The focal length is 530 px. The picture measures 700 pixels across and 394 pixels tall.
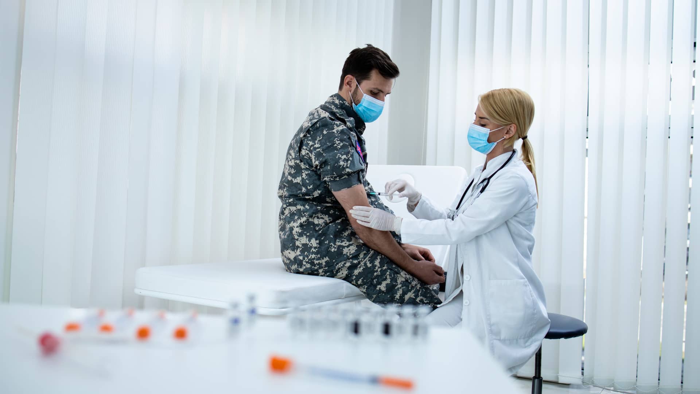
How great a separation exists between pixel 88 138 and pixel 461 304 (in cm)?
134

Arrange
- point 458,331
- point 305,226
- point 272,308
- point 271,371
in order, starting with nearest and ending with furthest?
point 271,371 → point 458,331 → point 272,308 → point 305,226

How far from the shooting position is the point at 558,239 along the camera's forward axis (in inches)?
110

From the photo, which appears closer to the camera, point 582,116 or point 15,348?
point 15,348

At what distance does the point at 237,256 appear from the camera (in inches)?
89.5

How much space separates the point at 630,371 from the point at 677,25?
5.62 feet

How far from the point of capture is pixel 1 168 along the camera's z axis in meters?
1.49

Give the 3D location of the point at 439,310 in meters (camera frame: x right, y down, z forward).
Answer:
(0.30, 0.39, 1.80)

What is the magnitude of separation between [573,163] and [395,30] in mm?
1446

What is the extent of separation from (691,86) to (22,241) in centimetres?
288

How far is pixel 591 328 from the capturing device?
2691mm

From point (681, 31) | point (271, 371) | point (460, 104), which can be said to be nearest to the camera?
point (271, 371)

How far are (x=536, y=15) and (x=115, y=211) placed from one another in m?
2.36

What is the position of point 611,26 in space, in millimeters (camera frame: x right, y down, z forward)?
(1336, -870, 2701)

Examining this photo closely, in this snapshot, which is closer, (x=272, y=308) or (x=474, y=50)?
(x=272, y=308)

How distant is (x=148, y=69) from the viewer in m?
1.87

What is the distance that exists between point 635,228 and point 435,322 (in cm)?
144

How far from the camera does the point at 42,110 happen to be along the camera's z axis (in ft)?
5.17

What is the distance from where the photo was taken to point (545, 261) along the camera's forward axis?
2797 mm

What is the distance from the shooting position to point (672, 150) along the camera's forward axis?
8.38 feet

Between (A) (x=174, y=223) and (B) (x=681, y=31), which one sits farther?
(B) (x=681, y=31)

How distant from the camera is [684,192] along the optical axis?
2.54m

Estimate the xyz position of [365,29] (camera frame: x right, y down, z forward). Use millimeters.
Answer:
(93, -1007, 3182)
